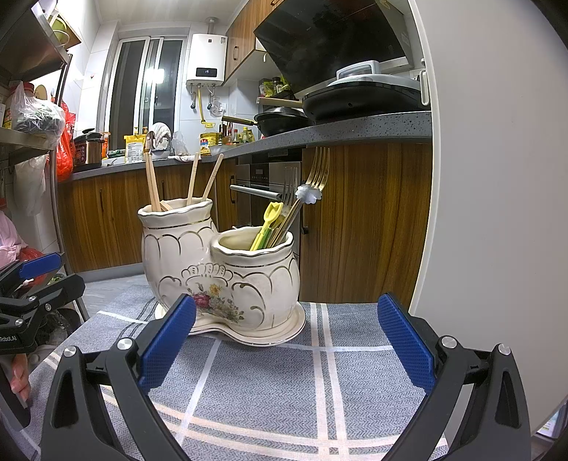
How much farther into the scene does pixel [436, 246] lie than the grey checked cloth at pixel [273, 390]? I'd say 2 in.
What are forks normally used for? Forks are used for picking up and eating food.
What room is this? It is a kitchen with wooden cabinets and a dark countertop.
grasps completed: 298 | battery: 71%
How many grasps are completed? 298 grasps
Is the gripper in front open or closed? Open
